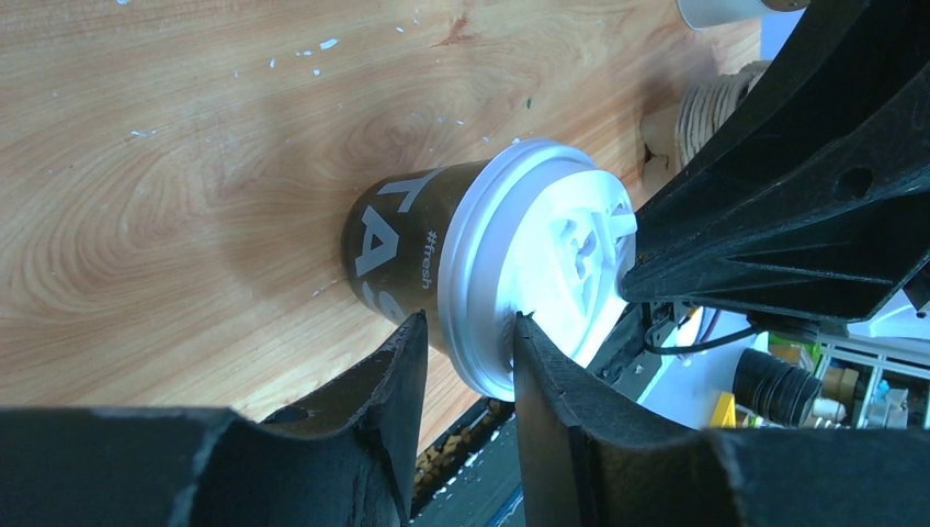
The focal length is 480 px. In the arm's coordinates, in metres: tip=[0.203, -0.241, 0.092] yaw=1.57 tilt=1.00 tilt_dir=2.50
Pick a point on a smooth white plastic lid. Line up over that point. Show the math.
Smooth white plastic lid: at (537, 255)
Spot straight below the gripper: (380, 297)
Error right in the image ≈ 0.010 m
Error up in the image ≈ 0.023 m
Image right, in the arm's axes = (cos(yaw), sin(yaw)) = (cos(1.57), sin(1.57)) = (0.001, 1.000)
Image up, in the arm's axes = (-sin(yaw), cos(yaw)) = (-1.000, 0.001)
Move = error right × image right + error up × image up = 0.010 × (0.001, 1.000) + 0.023 × (-1.000, 0.001) = (-0.023, 0.010) m
New position = tip + move = (0.203, -0.241) + (-0.023, 0.010) = (0.180, -0.231) m
Length of the move = √((-0.023)² + 0.010²) = 0.025 m
Lined up before moving (within 0.02 m)? 0.025 ≥ 0.02, so no
